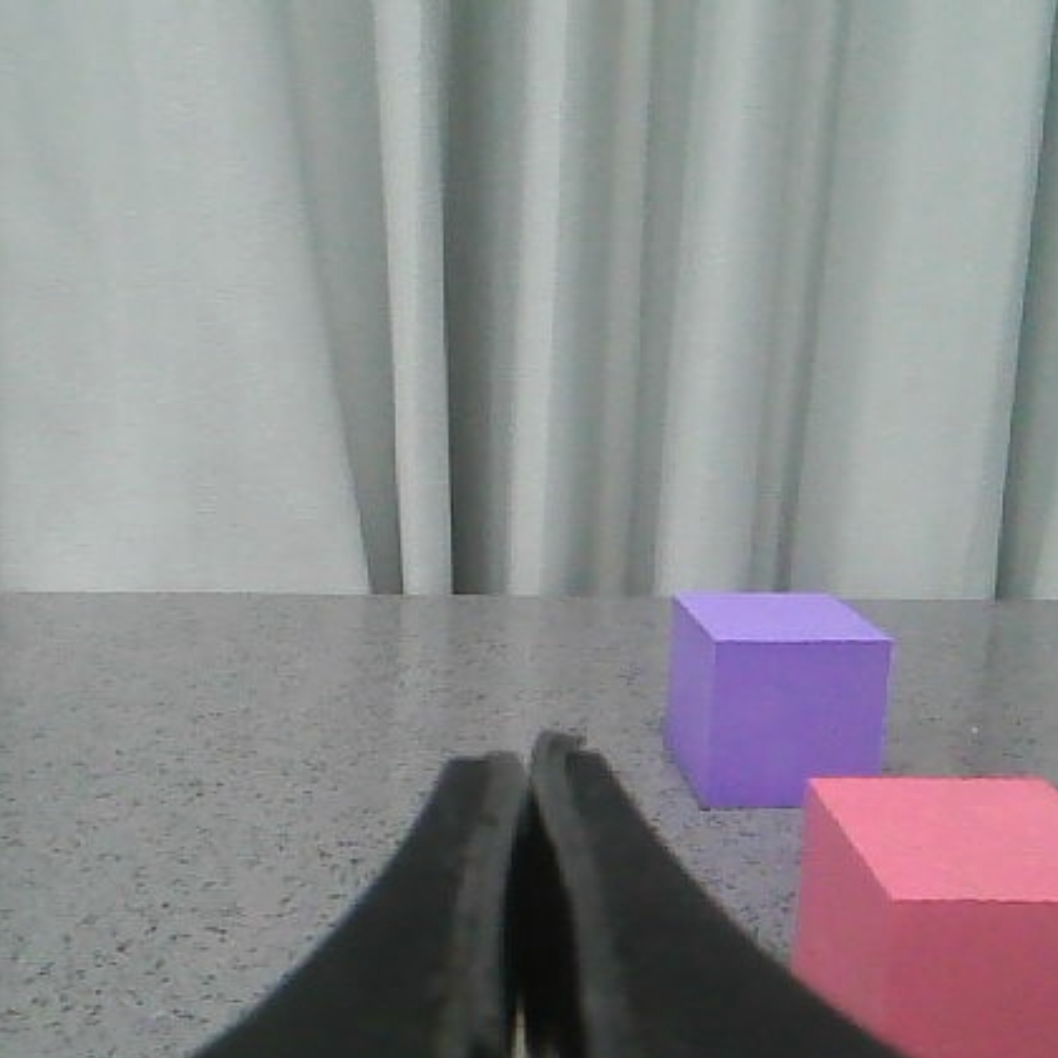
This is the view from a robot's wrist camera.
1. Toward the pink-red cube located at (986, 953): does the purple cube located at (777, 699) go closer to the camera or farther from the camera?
closer
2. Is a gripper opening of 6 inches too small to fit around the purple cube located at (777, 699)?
No.
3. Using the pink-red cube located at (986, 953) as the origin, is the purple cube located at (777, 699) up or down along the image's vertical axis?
up
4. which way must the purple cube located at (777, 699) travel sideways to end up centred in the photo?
left
